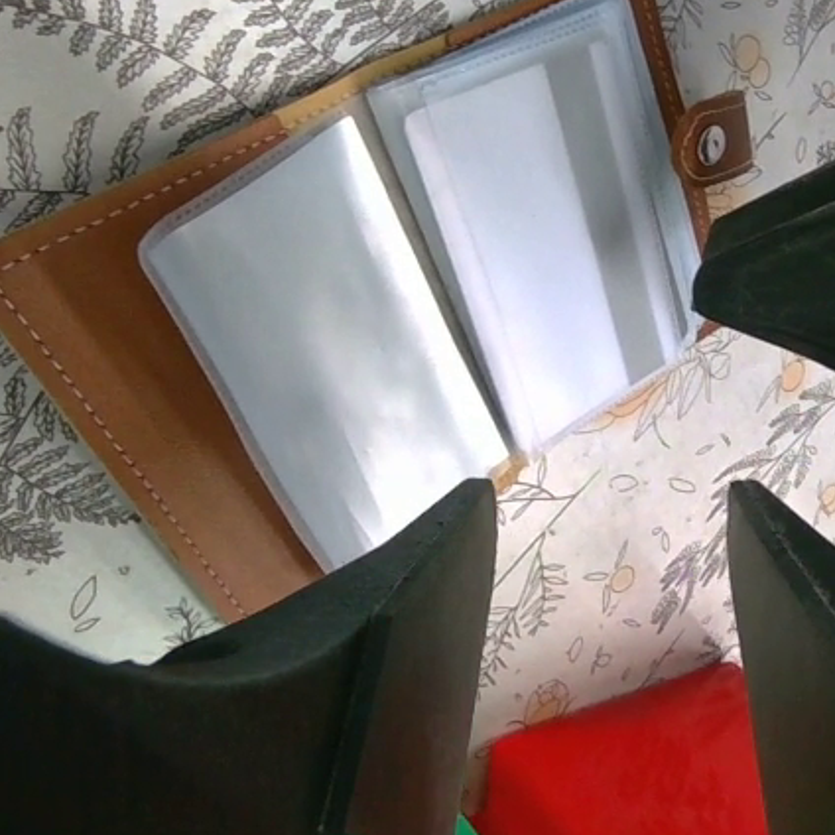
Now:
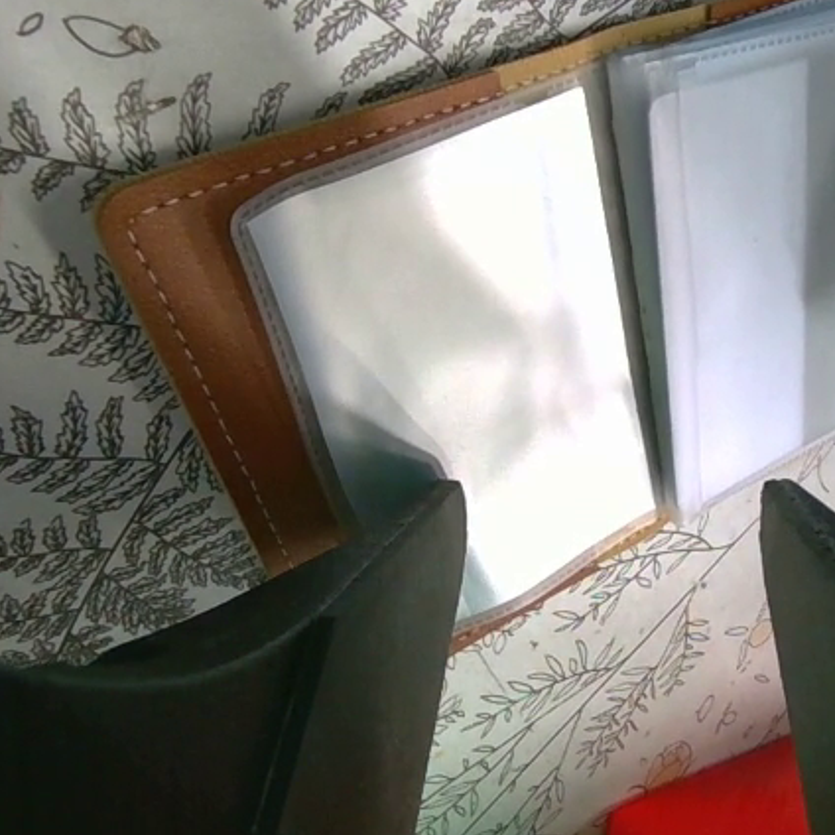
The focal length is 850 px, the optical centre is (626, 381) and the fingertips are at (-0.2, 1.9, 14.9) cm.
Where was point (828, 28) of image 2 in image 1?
[558, 34]
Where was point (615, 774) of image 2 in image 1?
[491, 709]
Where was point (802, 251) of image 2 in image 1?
[582, 219]
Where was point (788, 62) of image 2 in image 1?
[525, 67]
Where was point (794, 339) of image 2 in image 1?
[595, 294]
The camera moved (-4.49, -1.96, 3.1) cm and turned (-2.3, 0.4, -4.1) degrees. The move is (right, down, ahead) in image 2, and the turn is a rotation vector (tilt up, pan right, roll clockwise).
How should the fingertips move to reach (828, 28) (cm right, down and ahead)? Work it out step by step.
In image 1: (558, 34)
Lens distortion: small
With the camera's turn undone = (558, 34) rotated by (2.3, -0.4, 4.1) degrees = (577, -11)
Parallax in x = 577 - 828 = -251 px
Pixels from centre = 577 - 626 = -49 px
Depth = (focal length · move right - pixels from centre · move ahead) / parallax = (850 · (-4.49) - (-49) · 3.1) / (-251) = (-3816.5 - (-151.9)) / (-251) = -3664.6 / (-251) = 14.6 cm
Right of the camera = (x - centre x) · depth / focal length = (828 - 626) · 14.6 / 850 = 3.5 cm
Down from the camera = (y - centre y) · depth / focal length = (28 - 381) · 14.6 / 850 = -6.1 cm
From the fingertips = (right, down, depth) - fingertips = (3.5, -6.1, 14.6) - (-0.2, 1.9, 14.9) = (3.7, -8.0, -0.3) cm
Between the fingers? no
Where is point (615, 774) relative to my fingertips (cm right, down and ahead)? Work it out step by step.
In image 1: (491, 709)
Lens distortion: small
With the camera's turn undone = (491, 709) rotated by (2.3, -0.4, 4.1) degrees = (465, 660)
Parallax in x = 465 - 615 = -150 px
Pixels from centre = 465 - 626 = -161 px
Depth = (focal length · move right - pixels from centre · move ahead) / parallax = (850 · (-4.49) - (-161) · 3.1) / (-150) = (-3816.5 - (-499.1)) / (-150) = -3317.4 / (-150) = 22.1 cm
Right of the camera = (x - centre x) · depth / focal length = (615 - 626) · 22.1 / 850 = -0.3 cm
Down from the camera = (y - centre y) · depth / focal length = (774 - 381) · 22.1 / 850 = 10.2 cm
From the fingertips = (right, down, depth) - fingertips = (-0.3, 10.2, 22.1) - (-0.2, 1.9, 14.9) = (-0.1, 8.3, 7.2) cm
Between the fingers? no
